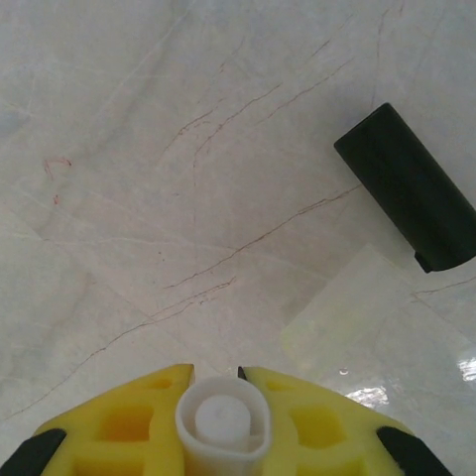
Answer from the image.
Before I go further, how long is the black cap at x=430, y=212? approx. 38 mm
